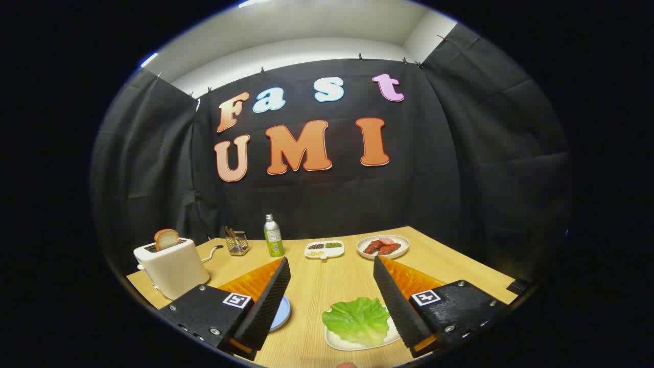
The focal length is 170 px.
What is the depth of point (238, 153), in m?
0.913
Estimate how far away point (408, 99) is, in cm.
80.4
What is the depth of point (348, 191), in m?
0.879
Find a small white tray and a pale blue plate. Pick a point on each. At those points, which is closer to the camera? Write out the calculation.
Small white tray: at (330, 252), depth: about 60.8 cm
Pale blue plate: at (282, 311), depth: about 25.1 cm
Depths: 25.1 < 60.8
Closer: pale blue plate
